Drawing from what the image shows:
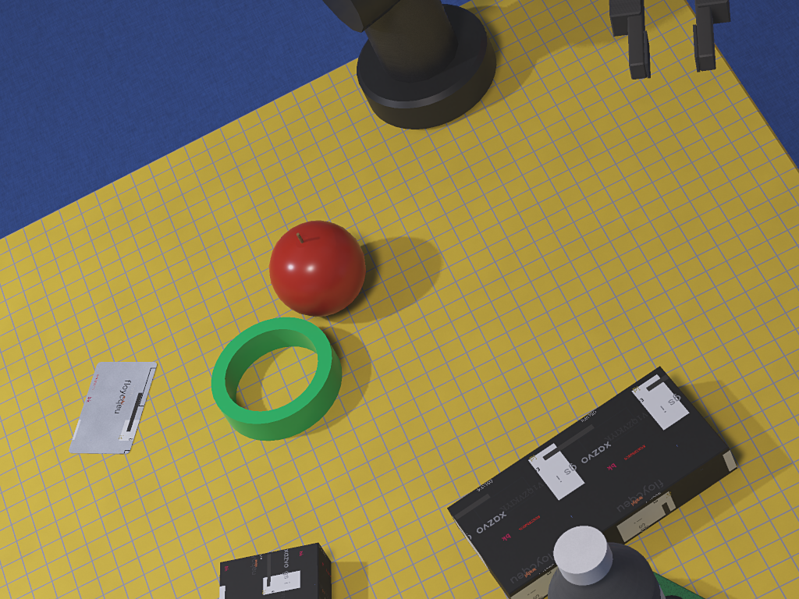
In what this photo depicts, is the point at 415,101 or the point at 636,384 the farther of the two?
the point at 415,101

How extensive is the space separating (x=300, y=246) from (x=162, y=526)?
23.8 centimetres

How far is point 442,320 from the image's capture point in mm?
1967

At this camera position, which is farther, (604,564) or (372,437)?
(372,437)

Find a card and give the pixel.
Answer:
(113,408)

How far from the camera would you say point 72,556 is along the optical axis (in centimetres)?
194.6

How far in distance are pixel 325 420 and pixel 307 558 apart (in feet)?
0.468

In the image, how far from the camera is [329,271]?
1.956m

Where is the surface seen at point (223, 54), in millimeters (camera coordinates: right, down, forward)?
(-248, -345, 3609)

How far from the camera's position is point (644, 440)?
1807 mm

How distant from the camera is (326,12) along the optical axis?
3593mm

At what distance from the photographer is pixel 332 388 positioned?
1947 mm

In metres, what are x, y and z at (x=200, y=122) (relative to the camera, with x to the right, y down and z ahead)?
(-0.275, -0.246, 3.544)

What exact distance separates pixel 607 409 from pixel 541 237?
7.95 inches

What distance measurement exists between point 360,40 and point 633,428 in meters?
1.794

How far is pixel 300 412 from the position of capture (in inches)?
76.01

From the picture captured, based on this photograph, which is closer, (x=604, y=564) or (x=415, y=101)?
(x=604, y=564)

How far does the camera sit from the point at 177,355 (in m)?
2.032
